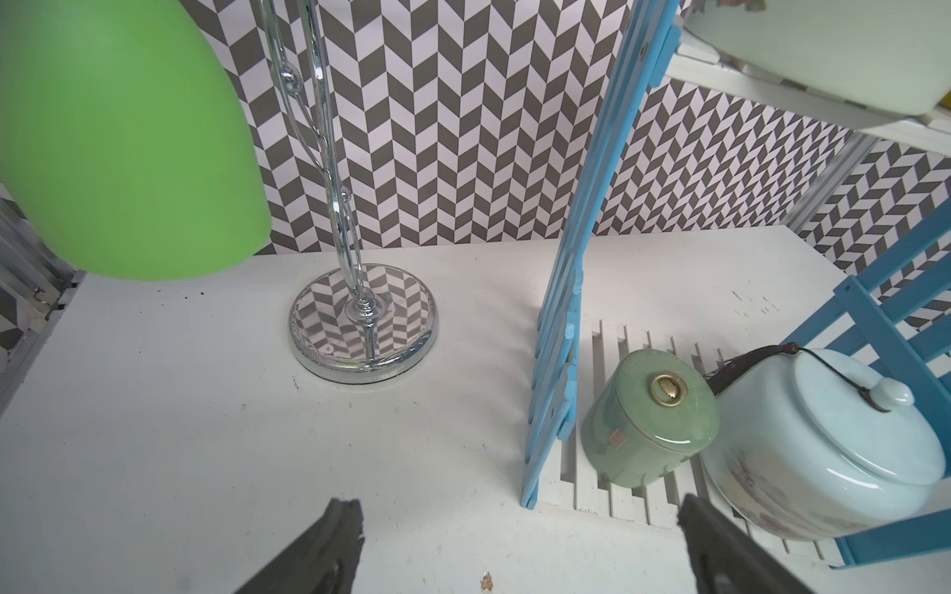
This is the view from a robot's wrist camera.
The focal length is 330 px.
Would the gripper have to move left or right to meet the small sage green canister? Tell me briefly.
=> Right!
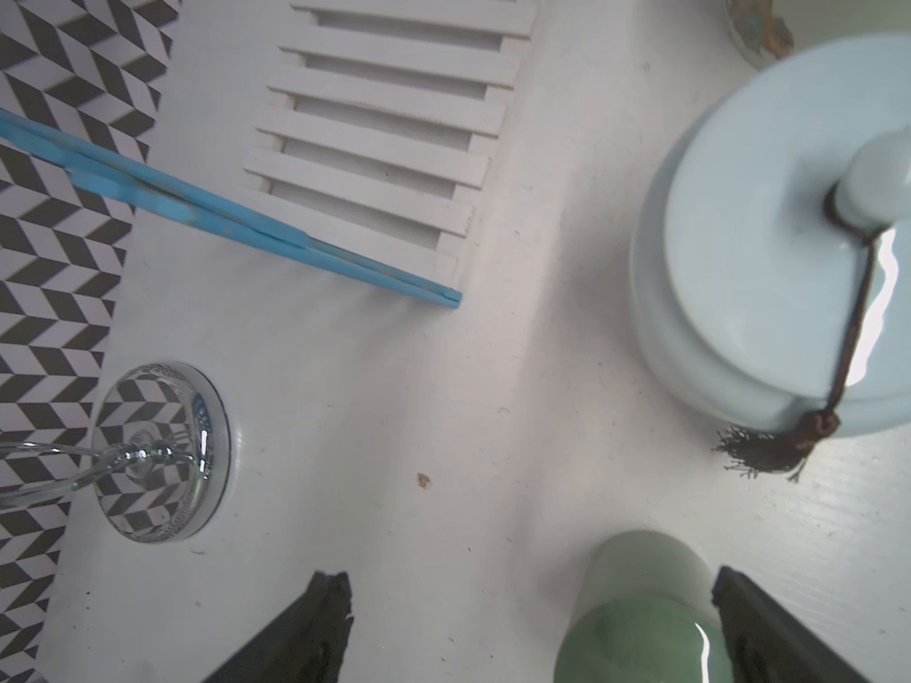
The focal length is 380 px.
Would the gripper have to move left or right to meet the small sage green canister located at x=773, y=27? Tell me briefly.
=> Right!
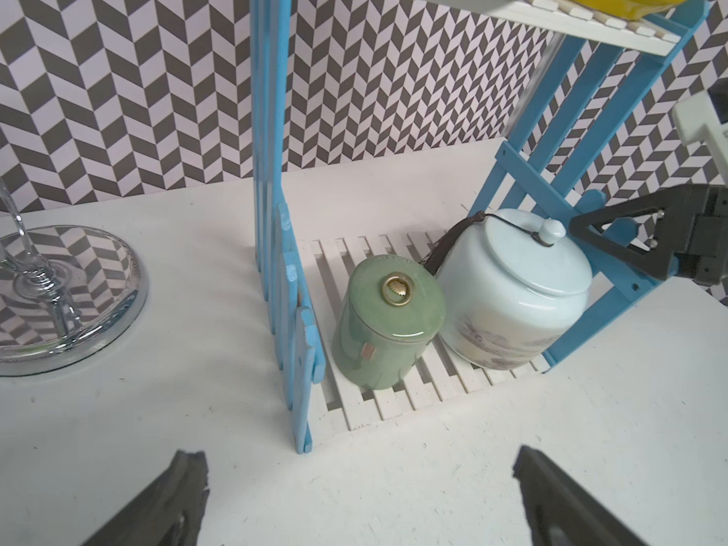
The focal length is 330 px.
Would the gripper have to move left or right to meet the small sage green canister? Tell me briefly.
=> Right!
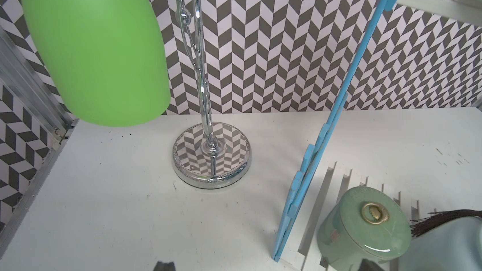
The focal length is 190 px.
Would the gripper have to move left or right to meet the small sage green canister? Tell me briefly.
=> Right!
